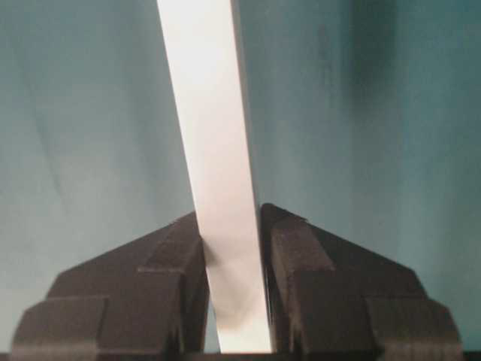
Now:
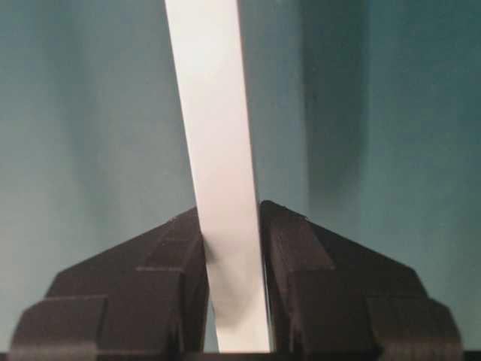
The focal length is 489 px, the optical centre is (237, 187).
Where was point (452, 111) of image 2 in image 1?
[441, 79]
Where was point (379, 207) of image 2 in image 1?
[385, 163]
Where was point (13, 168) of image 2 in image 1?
[91, 136]
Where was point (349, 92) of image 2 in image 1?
[357, 65]
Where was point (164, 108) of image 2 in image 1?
hidden
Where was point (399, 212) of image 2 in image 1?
[403, 167]
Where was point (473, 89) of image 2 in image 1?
[457, 60]
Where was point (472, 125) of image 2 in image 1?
[458, 90]
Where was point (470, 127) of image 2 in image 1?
[457, 92]
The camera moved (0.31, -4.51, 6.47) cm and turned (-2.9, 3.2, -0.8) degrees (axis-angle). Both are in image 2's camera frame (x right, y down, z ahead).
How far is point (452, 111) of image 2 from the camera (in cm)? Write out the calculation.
In image 1: (441, 79)
Lens distortion: small
Without the rotation = (441, 79) rotated by (2.9, -3.2, 0.8) degrees = (414, 58)
Parallax in y = 58 − 111 = -53 px
Pixels from centre = 58 − 187 = -129 px
Depth = (focal length × move down − pixels from centre × move ahead) / parallax = (489 × (-4.51) − (-129) × 6.47) / (-53) = (-2205.39 − (-834.63)) / (-53) = -1370.76 / (-53) = 25.9 cm
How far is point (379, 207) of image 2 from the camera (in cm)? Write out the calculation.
In image 1: (385, 163)
Lens distortion: small
Without the rotation = (385, 163) rotated by (2.9, -3.2, 0.8) degrees = (357, 141)
Parallax in y = 141 − 207 = -66 px
Pixels from centre = 141 − 187 = -46 px
Depth = (focal length × move down − pixels from centre × move ahead) / parallax = (489 × (-4.51) − (-46) × 6.47) / (-66) = (-2205.39 − (-297.62)) / (-66) = -1907.77 / (-66) = 28.9 cm
